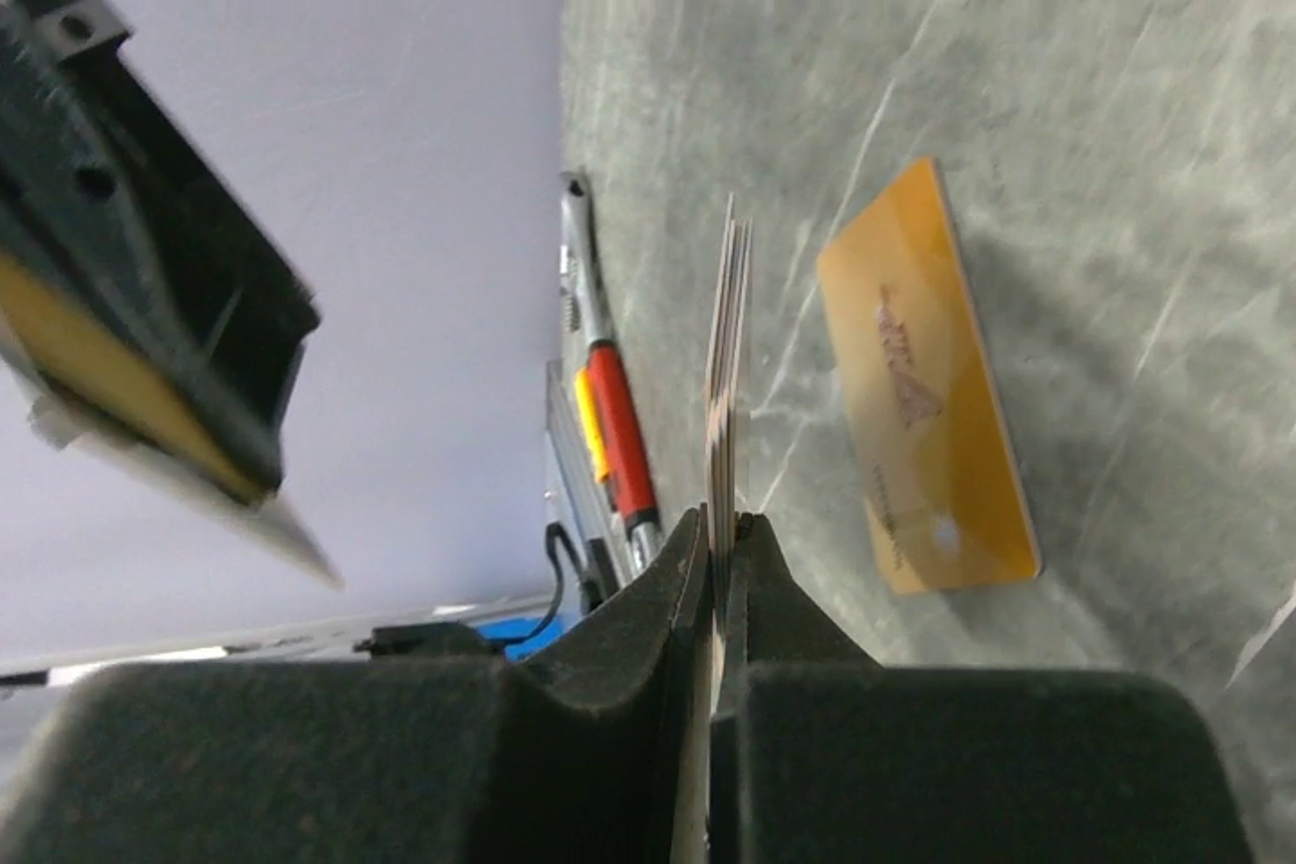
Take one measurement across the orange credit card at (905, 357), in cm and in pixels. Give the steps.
True span ≈ 8.6 cm
Endpoints: (866, 211), (966, 585)
Span in pixels = √((966 − 866)² + (585 − 211)²) = 387 px
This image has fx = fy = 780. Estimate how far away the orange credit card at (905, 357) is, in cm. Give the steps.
Distance = focal length × true span ÷ span in pixels = 780 × 8.6 ÷ 387 = 17.3 cm
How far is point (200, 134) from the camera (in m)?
0.474
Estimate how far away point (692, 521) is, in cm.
13.4
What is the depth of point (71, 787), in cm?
3.0
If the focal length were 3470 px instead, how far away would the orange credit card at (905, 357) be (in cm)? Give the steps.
Distance = focal length × true span ÷ span in pixels = 3470 × 8.6 ÷ 387 = 77.1 cm
